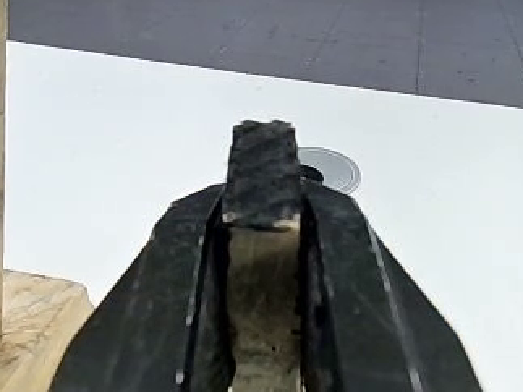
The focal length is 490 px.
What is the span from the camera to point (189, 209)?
3.20 inches

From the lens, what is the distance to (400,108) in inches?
14.45

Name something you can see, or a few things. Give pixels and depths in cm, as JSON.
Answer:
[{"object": "thin wooden strip", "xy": [264, 283], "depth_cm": 7.4}]

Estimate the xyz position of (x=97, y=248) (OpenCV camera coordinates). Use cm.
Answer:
(-8.1, 2.6, 24.7)

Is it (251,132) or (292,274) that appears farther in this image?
(251,132)

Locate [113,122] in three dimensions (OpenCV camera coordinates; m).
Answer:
(-0.105, -0.053, 0.350)

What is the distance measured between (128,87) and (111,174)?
11.7 cm

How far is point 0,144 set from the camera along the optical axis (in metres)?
0.135

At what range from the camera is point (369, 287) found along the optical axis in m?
0.064

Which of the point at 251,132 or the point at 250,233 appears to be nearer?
the point at 250,233

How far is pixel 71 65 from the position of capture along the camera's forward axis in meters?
0.422

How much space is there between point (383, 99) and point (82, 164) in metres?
0.226

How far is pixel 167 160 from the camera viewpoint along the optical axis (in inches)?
12.28

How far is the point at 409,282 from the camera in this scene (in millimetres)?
67

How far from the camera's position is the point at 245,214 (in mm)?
72

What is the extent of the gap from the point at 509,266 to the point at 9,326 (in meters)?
0.222

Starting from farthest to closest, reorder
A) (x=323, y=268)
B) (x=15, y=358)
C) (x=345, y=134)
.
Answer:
(x=345, y=134) > (x=15, y=358) > (x=323, y=268)
